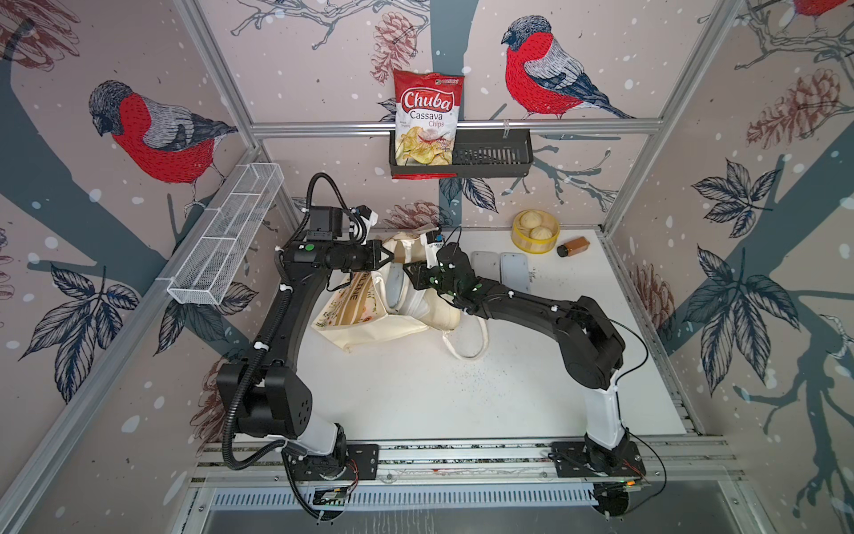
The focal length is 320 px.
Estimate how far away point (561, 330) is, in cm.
51.6
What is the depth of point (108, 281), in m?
0.566
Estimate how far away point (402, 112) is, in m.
0.860
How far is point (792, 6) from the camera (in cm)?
60.5
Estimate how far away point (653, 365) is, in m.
0.898
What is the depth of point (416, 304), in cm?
91.2
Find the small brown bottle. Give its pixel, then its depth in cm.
(580, 245), 114.0 cm
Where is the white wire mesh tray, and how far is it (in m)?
(204, 277), 0.707 m
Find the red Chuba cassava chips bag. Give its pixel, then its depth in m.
(429, 105), 0.844 m
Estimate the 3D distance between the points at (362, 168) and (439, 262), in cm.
54.8
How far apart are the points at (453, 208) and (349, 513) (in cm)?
93.5
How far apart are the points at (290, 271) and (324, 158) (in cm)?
62.3
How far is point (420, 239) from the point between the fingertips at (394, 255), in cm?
7.7
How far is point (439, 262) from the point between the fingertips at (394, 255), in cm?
14.5
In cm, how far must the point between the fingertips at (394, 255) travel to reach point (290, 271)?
29.8
